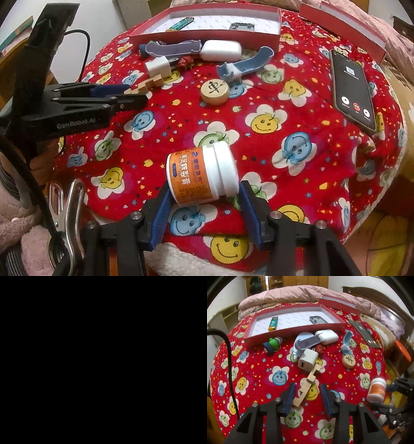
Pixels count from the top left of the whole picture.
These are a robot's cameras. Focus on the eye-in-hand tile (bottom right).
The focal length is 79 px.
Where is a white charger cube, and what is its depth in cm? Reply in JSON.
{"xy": [308, 360], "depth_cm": 12.3}
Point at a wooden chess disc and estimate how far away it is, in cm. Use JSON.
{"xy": [348, 360], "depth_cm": 14.9}
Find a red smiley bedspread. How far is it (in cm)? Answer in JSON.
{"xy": [259, 366], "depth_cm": 13.8}
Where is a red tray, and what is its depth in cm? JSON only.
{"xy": [292, 331], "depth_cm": 16.5}
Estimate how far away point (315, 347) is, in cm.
15.4
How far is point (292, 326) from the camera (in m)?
0.208
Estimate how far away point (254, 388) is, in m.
0.115
